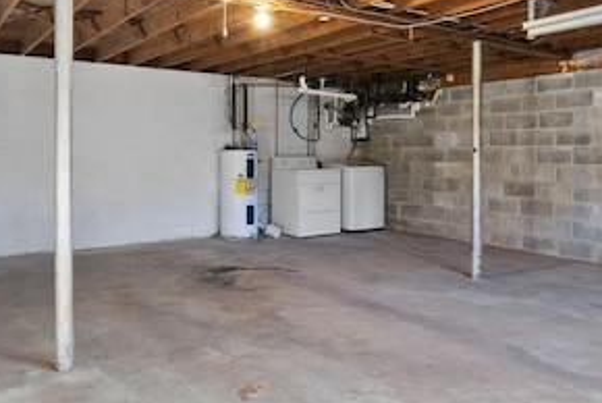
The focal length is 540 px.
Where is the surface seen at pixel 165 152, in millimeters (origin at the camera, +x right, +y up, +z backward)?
(-1750, 651, -6797)

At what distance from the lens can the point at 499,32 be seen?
5066 millimetres

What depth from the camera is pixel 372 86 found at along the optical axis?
25.9 ft

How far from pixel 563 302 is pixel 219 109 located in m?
4.70

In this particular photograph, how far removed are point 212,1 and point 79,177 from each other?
326cm

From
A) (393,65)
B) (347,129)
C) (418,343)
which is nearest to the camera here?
(418,343)

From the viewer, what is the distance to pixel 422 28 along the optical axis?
15.1ft

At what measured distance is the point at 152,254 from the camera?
19.6ft

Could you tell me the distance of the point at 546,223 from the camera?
6.20m

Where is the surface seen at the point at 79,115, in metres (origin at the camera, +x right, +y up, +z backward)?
(-2.58, 1.02, -6.10)

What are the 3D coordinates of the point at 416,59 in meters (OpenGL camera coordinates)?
(1.33, 1.69, -6.29)

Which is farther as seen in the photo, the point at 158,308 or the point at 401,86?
the point at 401,86

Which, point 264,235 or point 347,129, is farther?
point 347,129

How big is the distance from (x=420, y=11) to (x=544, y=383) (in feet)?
9.17

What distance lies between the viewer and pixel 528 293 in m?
4.59

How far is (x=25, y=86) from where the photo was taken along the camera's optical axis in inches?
227

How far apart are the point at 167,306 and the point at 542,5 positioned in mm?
3644

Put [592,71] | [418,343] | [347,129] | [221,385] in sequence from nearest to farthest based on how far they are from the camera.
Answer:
1. [221,385]
2. [418,343]
3. [592,71]
4. [347,129]

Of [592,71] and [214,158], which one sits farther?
[214,158]

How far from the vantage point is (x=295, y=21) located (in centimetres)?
436

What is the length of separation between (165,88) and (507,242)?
181 inches

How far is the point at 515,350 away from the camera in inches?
132

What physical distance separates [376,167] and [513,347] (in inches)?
185
